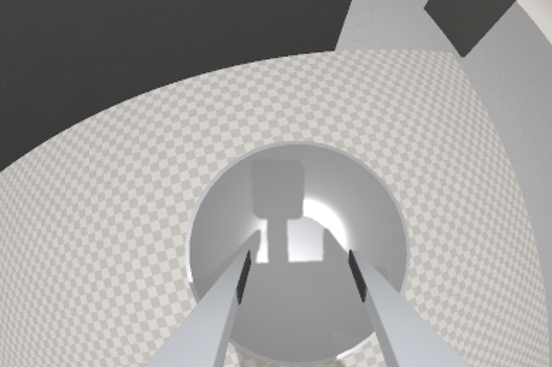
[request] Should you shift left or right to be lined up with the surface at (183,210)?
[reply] left
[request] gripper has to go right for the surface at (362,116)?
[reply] yes
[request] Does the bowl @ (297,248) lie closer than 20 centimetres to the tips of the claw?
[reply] yes
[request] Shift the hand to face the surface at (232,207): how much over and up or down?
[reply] left by 4.8 centimetres and up by 0.1 centimetres
